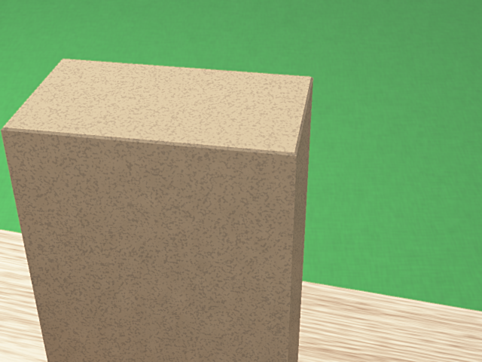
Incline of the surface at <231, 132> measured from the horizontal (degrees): 0°
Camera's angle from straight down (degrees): 56°
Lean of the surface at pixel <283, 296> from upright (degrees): 0°
